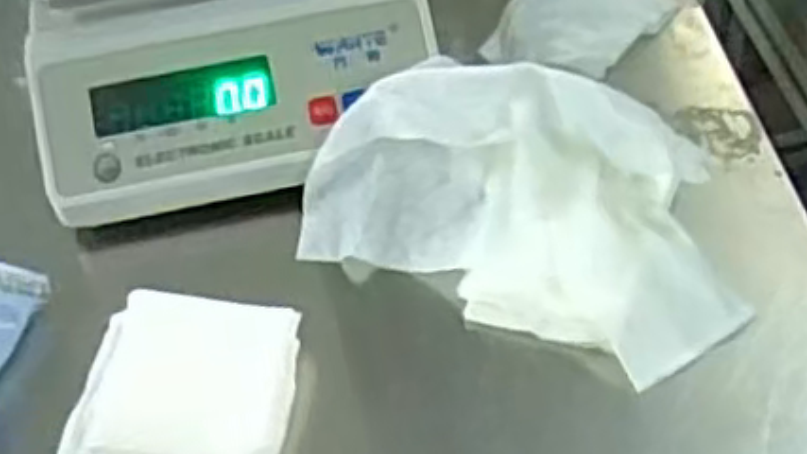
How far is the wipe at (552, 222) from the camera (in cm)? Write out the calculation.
Edge pixels: (322, 146), (754, 313)
Real size ~ 20.3 cm
Size in the image = sqrt((754 - 322)**2 + (313 - 146)**2) = 463 px
Focal length ~ 1160 px
Distance = focal length * real size / size in the image = 1160 * 20.3 / 463 = 50.9 cm
